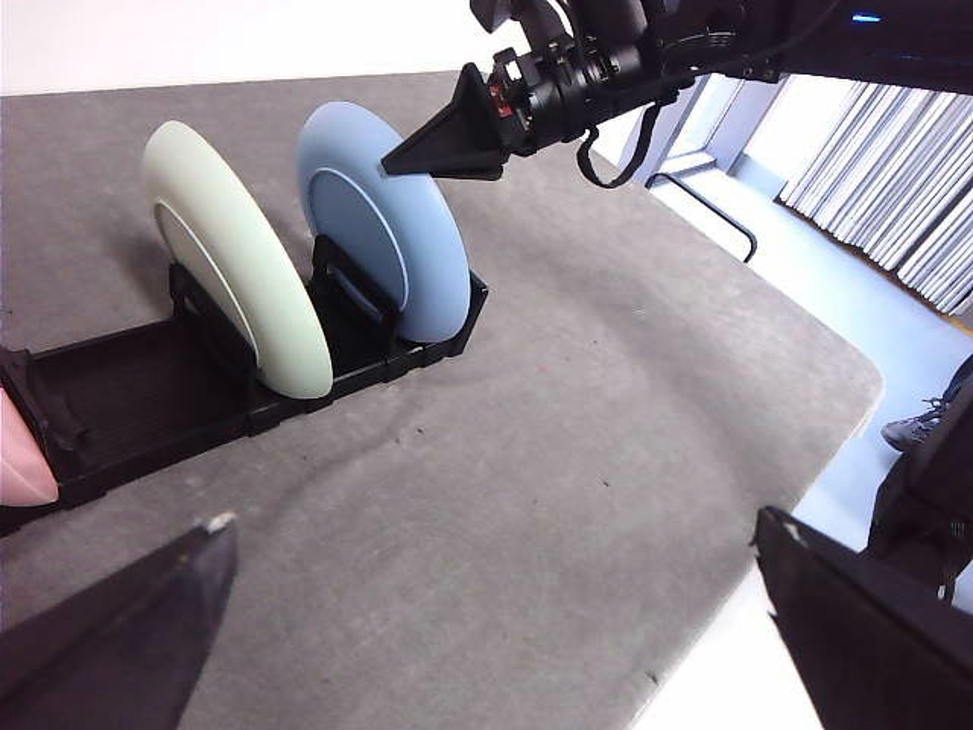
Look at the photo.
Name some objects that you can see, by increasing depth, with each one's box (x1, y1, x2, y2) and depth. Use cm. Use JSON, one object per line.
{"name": "pink plate", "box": [0, 389, 59, 506], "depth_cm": 33.5}
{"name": "black dish rack", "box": [0, 236, 488, 535], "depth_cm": 47.0}

